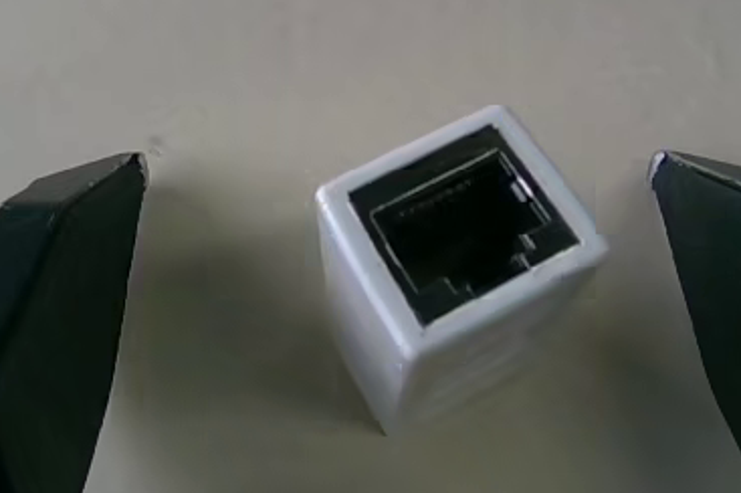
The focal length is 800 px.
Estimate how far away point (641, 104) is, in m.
0.114
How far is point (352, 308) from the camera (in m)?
0.086
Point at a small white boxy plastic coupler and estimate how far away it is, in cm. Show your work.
Location: (455, 239)
Edge pixels: (334, 323), (574, 197)
Apparent size = √((574 - 334)² + (323 - 197)²) = 271 px
True size ≈ 2.9 cm
Depth = focal length × true size / apparent size = 800 × 2.9 / 271 = 8.6 cm
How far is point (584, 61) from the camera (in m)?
0.118
